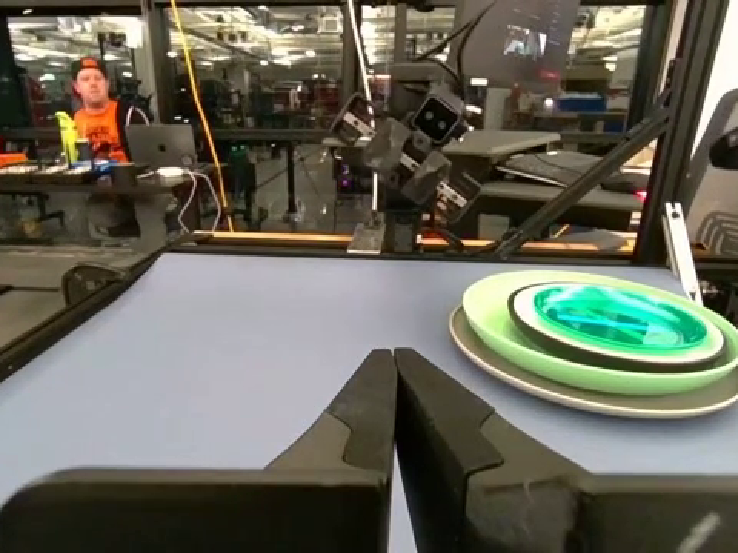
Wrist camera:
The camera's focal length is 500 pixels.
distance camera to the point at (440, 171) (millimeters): 556
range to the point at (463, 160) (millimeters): 1116
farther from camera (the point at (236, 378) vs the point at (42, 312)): point at (42, 312)
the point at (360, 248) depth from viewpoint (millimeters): 791
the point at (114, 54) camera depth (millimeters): 3294
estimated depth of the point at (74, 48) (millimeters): 3267
